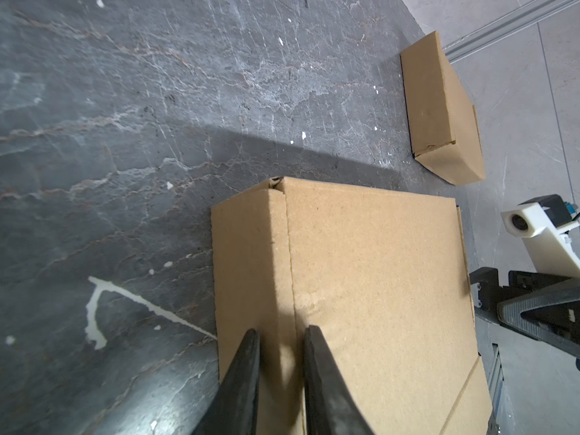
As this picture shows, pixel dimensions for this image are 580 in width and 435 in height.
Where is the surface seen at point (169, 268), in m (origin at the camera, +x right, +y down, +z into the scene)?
(-0.056, 0.022, 0.111)

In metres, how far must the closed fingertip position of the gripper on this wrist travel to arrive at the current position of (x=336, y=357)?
0.031

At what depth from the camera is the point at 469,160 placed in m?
0.404

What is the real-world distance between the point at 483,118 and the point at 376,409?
30.15 inches

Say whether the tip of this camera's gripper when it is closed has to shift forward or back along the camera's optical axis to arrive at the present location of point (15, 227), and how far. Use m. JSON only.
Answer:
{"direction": "back", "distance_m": 0.018}

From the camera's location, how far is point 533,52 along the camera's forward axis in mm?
568

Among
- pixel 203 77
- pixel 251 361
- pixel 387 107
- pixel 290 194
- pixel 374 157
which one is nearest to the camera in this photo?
pixel 251 361

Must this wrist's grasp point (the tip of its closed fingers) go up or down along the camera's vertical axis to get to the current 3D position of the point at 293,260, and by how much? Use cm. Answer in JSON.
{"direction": "up", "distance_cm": 3.1}

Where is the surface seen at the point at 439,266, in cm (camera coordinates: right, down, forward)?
(13.2, 4.0, 22.2)

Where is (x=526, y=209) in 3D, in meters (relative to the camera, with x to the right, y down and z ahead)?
(0.250, -0.008, 0.265)

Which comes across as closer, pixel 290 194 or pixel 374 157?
pixel 290 194

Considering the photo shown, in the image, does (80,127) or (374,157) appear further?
(374,157)

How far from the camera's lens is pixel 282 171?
170 mm

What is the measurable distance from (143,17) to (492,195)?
0.797 m

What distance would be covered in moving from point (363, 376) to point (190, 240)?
4.15 inches

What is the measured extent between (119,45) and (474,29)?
0.819 m

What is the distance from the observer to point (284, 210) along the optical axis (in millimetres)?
99

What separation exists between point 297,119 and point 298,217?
0.109m

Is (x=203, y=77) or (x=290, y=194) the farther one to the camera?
(x=203, y=77)

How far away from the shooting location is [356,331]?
12.3 centimetres

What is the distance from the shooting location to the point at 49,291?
0.083 m

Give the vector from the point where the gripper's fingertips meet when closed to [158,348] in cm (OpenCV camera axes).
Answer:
(-5.3, 0.6, 0.9)

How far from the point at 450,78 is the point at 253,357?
0.469 metres

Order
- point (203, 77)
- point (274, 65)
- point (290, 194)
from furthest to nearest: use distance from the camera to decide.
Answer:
point (274, 65) > point (203, 77) > point (290, 194)

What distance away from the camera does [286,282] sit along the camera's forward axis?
0.095m

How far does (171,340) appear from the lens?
0.109 m

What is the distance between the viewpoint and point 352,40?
0.270m
